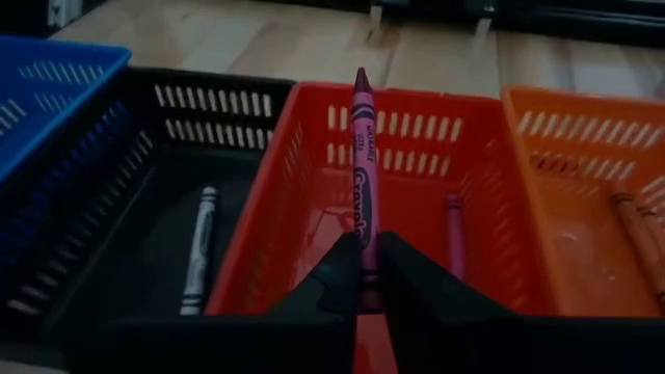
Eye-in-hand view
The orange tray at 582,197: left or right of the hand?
Right
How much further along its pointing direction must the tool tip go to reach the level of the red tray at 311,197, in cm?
9.1 cm
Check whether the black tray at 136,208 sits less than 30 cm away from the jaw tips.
Yes
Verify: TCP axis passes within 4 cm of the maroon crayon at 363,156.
Yes
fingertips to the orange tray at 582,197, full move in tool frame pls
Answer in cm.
Right: 14.0 cm / down: 2.1 cm / forward: 9.4 cm
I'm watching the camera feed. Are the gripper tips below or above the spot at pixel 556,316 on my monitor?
Above
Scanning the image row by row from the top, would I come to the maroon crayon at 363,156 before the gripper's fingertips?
Yes
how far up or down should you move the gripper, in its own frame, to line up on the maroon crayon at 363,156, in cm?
Up: 2.6 cm
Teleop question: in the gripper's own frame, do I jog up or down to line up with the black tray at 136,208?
Down
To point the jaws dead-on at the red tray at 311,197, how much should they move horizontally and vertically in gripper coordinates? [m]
Left: 0.026 m / down: 0.020 m
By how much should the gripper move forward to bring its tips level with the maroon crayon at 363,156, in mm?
13 mm
